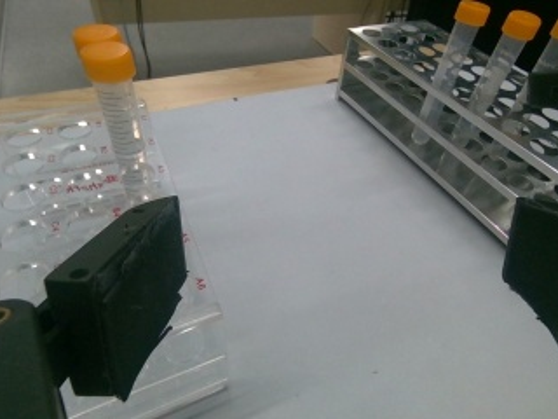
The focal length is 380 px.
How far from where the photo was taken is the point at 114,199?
18.0 centimetres

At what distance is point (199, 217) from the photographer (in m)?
0.269

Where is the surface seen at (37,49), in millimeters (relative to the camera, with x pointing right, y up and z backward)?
(-1166, 775, -1909)

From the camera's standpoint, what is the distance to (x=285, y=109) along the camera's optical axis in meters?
0.376

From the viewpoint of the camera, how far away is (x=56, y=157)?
0.197m

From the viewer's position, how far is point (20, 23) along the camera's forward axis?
6.914 ft

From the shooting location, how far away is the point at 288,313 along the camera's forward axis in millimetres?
221

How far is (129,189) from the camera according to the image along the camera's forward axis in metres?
0.185

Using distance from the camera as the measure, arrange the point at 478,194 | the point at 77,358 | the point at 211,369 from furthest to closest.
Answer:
the point at 478,194
the point at 211,369
the point at 77,358

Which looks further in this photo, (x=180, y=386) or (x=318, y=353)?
(x=318, y=353)

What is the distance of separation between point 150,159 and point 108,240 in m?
0.131

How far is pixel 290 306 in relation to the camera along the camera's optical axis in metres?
0.224

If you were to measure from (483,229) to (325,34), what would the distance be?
2.123 metres

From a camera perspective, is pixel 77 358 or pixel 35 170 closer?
pixel 77 358

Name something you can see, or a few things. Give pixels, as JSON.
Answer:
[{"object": "clear plastic rack", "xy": [67, 201]}]

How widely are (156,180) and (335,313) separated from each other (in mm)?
125

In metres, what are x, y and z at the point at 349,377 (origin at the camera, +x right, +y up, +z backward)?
(0.037, -0.088, -0.196)

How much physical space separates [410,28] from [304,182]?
198 mm
